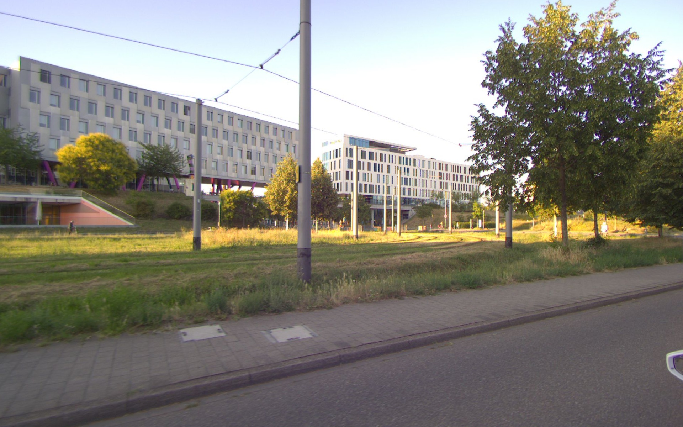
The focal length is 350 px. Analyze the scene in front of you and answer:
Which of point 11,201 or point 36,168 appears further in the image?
point 36,168

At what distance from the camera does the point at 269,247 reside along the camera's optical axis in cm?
1453

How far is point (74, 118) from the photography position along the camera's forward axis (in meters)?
63.5

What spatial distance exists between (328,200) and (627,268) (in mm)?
39836

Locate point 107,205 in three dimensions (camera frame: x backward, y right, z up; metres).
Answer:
(-50.96, -34.38, 1.55)

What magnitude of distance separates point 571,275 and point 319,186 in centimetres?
4051

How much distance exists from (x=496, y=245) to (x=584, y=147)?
326 inches

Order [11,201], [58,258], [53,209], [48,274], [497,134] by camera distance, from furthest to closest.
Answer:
[53,209] → [11,201] → [497,134] → [58,258] → [48,274]

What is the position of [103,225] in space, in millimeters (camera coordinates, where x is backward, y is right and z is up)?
(-45800, -31455, -1106)

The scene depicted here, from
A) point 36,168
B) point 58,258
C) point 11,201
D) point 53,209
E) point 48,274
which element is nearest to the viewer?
point 48,274

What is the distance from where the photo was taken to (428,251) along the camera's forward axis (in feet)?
43.1

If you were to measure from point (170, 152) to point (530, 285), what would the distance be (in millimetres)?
66498

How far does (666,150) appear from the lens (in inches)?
832

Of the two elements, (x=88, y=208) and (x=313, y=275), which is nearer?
(x=313, y=275)

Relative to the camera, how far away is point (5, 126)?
5274 cm

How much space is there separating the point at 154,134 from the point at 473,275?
264 feet

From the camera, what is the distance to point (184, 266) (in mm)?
8312

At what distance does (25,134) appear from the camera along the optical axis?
53.7 m

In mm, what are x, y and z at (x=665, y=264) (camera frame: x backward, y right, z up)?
(-11591, 10638, -1553)

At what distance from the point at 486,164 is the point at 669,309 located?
307 inches

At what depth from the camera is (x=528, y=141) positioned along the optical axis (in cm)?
1154

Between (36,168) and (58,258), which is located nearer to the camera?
(58,258)

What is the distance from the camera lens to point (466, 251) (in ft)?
44.3
